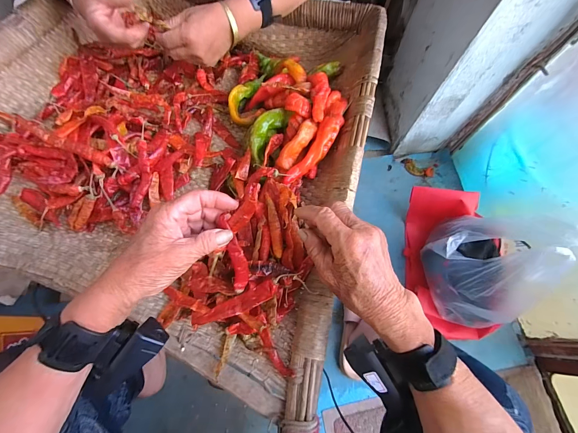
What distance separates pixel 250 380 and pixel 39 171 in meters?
0.40

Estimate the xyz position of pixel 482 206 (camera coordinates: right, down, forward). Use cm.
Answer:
(62.2, -3.1, 87.7)

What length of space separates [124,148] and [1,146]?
0.16m

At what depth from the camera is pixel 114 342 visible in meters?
0.24

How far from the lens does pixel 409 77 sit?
837 millimetres

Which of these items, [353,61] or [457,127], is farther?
[457,127]

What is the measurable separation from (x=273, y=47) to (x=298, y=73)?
156mm

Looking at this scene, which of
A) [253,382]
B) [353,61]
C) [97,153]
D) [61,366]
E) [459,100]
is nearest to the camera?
[61,366]

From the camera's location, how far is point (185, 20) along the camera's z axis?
0.39 meters

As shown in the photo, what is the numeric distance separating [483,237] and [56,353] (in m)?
0.73

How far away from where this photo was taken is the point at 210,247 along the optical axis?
0.26 m

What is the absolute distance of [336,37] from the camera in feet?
1.72

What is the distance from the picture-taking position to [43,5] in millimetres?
443

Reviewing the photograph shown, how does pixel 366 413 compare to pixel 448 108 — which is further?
pixel 448 108

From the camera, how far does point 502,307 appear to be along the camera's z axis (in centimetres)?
60.6

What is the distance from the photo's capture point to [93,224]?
1.266 ft

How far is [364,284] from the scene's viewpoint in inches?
9.69

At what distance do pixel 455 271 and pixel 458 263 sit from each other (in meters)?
0.02

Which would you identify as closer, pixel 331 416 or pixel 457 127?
pixel 331 416

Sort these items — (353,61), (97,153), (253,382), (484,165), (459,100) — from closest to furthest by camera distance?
(253,382) → (97,153) → (353,61) → (459,100) → (484,165)

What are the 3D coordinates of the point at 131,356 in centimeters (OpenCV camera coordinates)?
(-14.4, 12.8, 24.9)

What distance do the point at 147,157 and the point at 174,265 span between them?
21.5 cm

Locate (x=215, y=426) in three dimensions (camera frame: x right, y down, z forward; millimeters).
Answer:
(-168, 482, 623)
